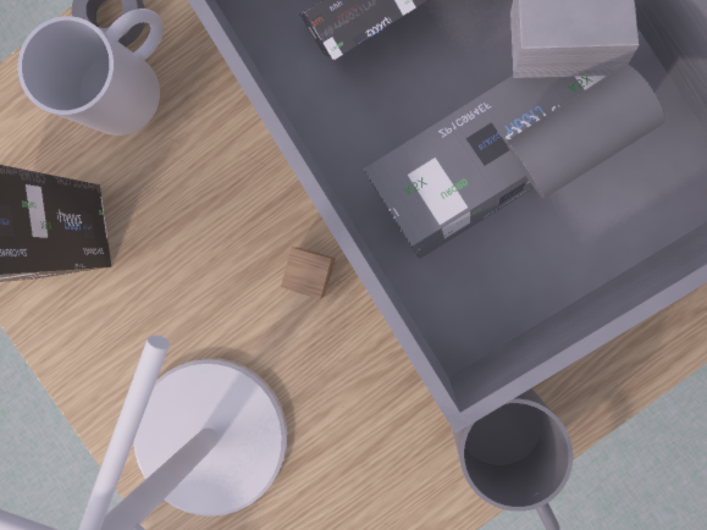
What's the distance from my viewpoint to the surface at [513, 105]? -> About 482 mm
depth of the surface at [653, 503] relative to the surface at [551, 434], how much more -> About 740 mm
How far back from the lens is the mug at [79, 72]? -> About 568 mm
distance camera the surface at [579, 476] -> About 1270 mm
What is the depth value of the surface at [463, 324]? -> About 558 mm
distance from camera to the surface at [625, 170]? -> About 545 mm
